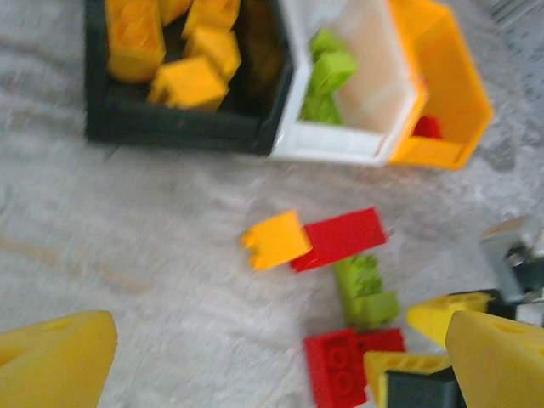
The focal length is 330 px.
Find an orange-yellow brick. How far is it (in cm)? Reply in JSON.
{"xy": [185, 84], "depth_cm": 22.3}
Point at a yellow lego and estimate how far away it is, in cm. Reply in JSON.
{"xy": [276, 241], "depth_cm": 22.2}
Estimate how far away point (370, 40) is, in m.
0.309
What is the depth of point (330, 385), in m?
0.218
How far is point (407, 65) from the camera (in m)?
0.284
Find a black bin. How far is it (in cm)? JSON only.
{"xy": [244, 125], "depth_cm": 22.6}
